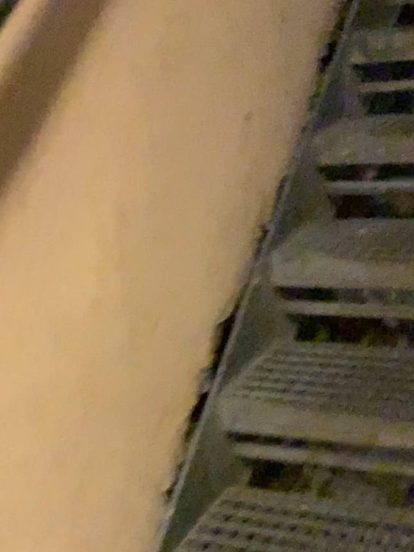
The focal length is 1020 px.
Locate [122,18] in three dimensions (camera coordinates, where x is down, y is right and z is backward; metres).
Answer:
(-0.37, -0.12, -1.51)

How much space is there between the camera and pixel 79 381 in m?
1.40

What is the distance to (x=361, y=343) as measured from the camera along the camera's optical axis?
187 cm

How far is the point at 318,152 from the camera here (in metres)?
2.11

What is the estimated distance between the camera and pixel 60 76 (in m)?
1.35

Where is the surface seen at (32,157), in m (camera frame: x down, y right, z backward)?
(-0.15, -0.22, -1.28)

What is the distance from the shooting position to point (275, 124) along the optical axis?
6.90ft

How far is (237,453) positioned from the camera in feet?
5.45

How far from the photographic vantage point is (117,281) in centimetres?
150

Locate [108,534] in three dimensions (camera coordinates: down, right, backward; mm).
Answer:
(383, -146, -1484)

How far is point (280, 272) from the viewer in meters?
1.84

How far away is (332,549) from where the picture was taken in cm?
155
